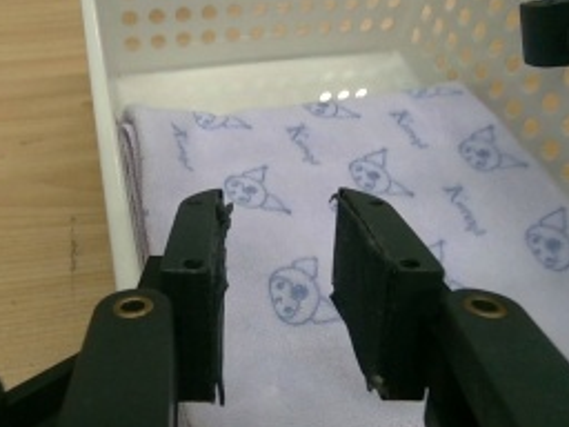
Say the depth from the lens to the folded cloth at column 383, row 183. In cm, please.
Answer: 22.3
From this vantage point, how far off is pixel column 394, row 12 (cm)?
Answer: 31.2
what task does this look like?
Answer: probably picking up or placing a towel
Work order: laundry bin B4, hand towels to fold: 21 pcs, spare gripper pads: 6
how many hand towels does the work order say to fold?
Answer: The work order says 21 pcs of hand towels to fold.
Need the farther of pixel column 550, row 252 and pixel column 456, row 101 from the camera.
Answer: pixel column 456, row 101
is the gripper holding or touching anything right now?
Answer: It doesn't look like it's holding anything; the jaws are open.
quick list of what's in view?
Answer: gripper, printed towel, white basket, wooden surface
